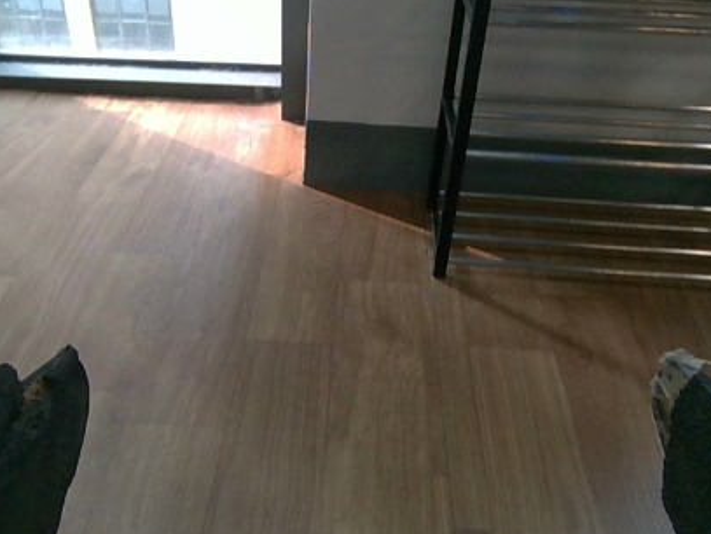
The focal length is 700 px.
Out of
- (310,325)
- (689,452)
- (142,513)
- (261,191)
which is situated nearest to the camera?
(689,452)

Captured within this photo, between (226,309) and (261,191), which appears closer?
(226,309)

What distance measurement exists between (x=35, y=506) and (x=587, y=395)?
78.9 cm

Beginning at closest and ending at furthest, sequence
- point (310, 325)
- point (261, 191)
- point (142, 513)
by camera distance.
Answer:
point (142, 513), point (310, 325), point (261, 191)

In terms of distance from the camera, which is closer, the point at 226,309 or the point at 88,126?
the point at 226,309

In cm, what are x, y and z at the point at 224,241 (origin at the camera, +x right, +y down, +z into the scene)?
(-19.3, -3.8, 101.3)

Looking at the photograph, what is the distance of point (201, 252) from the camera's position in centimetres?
98.4

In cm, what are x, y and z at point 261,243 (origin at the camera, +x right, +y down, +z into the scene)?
(-13.9, -3.5, 101.4)

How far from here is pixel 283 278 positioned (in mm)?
945

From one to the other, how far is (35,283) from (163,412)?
11.74 inches

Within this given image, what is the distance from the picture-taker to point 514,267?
993 millimetres

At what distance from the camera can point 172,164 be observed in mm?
1197

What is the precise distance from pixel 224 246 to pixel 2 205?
0.378 metres

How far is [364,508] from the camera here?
679 millimetres

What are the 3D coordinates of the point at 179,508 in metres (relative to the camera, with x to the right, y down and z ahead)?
(-0.170, 0.231, 0.668)

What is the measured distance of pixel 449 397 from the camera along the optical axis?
31.08 inches

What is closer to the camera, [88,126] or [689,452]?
[689,452]

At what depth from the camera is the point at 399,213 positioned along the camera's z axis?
1.099 metres

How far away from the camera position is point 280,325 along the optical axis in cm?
86.7

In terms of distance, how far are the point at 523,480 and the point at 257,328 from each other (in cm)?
34.8

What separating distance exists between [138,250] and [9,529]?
0.943 metres

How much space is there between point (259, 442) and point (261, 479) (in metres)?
0.043

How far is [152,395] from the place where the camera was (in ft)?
2.511
